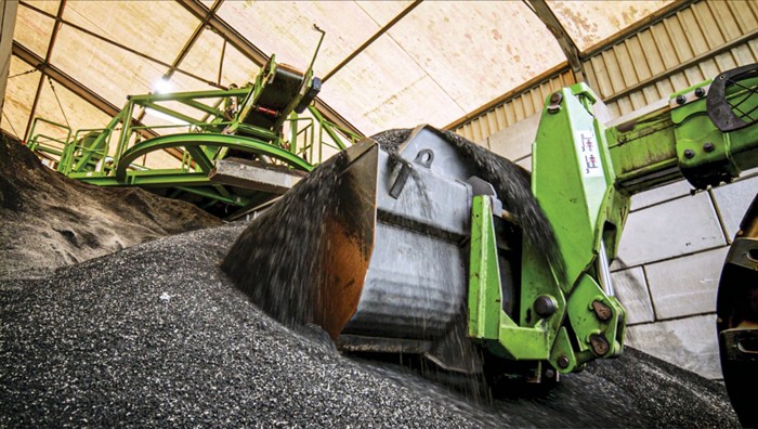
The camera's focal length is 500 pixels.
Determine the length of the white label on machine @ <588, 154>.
approx. 0.32 metres
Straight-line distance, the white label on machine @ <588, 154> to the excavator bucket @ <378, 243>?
approx. 1.52 metres
